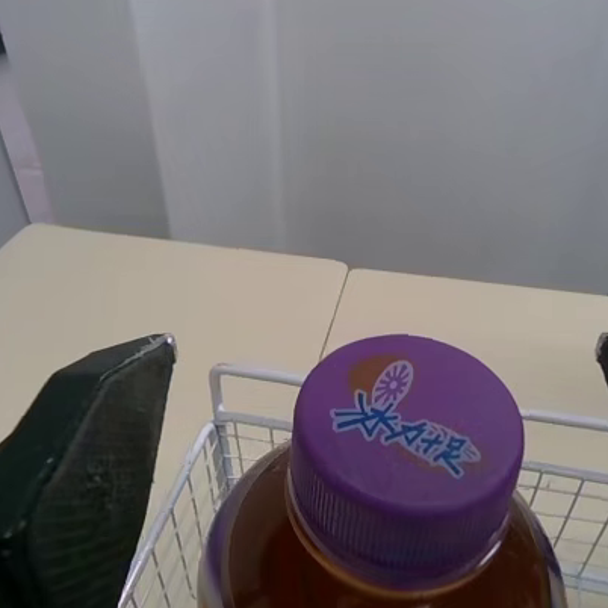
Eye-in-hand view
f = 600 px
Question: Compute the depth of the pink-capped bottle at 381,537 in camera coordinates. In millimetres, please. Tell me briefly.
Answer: Along the camera's viewing axis, the pink-capped bottle at 381,537 is 66 mm out.

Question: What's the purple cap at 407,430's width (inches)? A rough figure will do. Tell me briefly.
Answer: The purple cap at 407,430 is approximately 1 in in width.

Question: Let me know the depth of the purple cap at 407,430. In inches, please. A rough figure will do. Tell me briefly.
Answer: Looking through the camera, the purple cap at 407,430 is about 3 in away.

